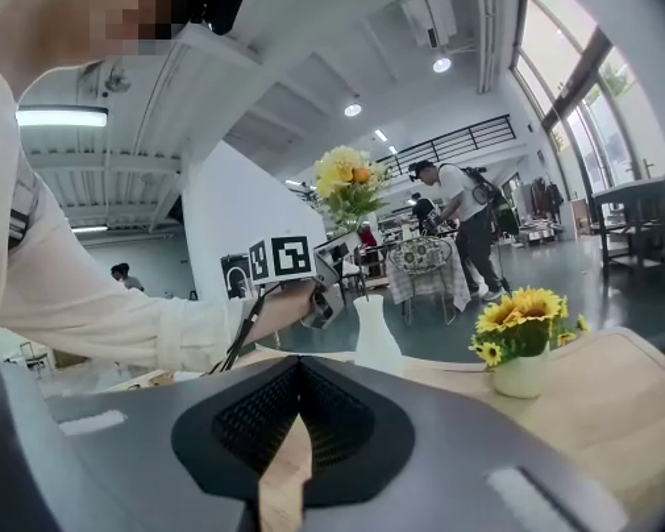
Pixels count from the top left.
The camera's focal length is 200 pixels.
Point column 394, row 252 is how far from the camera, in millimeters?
1651 millimeters.
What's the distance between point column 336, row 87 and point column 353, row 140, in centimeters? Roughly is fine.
188 centimeters.
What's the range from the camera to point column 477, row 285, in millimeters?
1900 millimeters.
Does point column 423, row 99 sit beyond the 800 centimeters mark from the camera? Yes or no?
No.
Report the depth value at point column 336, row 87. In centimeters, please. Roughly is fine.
499 centimeters.
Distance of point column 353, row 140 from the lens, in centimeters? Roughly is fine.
636 centimeters.
